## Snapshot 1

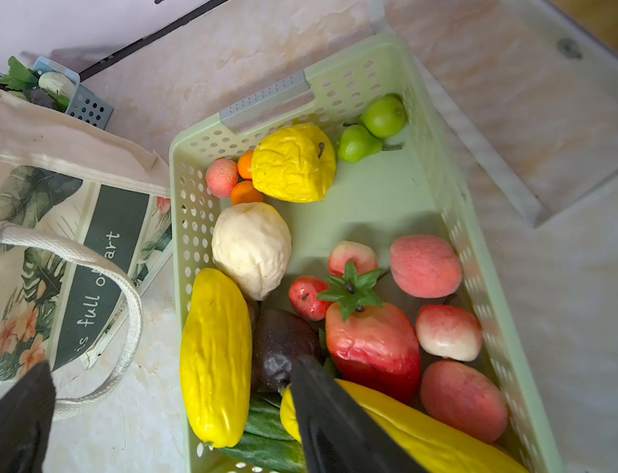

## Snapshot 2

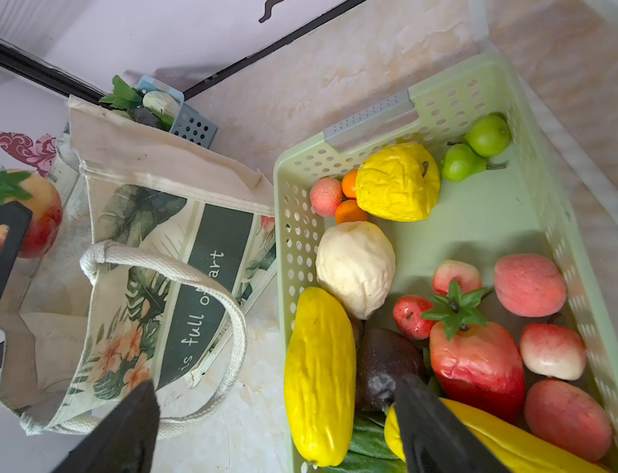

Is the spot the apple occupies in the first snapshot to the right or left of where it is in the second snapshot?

left

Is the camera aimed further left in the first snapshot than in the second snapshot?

no

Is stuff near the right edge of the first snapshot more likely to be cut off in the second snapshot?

yes

